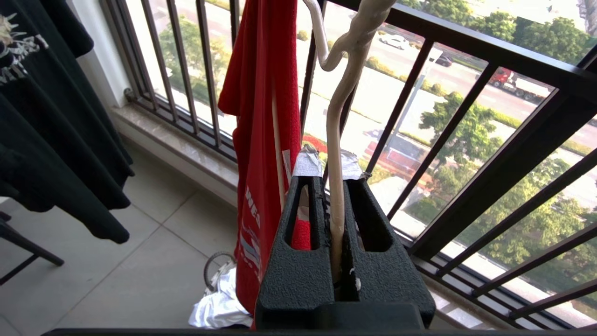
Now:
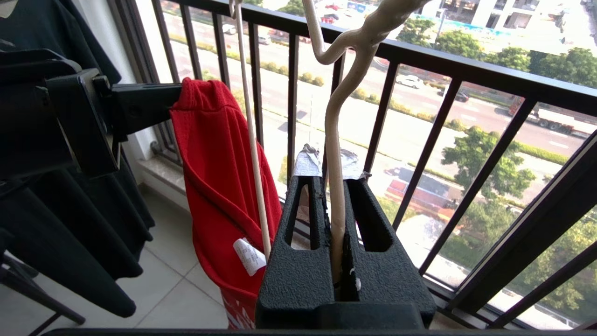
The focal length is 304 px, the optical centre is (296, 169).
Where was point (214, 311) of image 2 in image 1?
[192, 256]
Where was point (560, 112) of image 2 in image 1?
[536, 83]
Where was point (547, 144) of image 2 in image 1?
[519, 114]
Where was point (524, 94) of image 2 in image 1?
[504, 62]
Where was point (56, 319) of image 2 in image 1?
[33, 261]
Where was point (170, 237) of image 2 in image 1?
[147, 187]
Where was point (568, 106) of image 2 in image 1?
[542, 77]
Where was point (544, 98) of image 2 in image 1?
[521, 68]
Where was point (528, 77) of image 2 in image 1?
[509, 45]
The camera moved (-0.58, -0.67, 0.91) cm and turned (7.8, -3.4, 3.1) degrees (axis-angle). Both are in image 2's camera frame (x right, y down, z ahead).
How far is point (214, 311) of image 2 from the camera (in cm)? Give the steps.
Match in image 1: (192, 256)
Lens distortion: small
With the camera's turn undone = (192, 256) rotated by (-7.8, 3.4, -3.1) degrees = (213, 306)
Shift in y = 306 − 311 = -5 px, too small to triangulate
Depth ≈ 112.8 cm
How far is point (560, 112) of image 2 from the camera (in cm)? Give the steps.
Match in image 1: (536, 83)
Lens distortion: small
With the camera's turn undone = (536, 83) rotated by (-7.8, 3.4, -3.1) degrees = (554, 110)
Shift in x = 554 − 560 = -6 px, too small to triangulate
Depth ≈ 48.8 cm
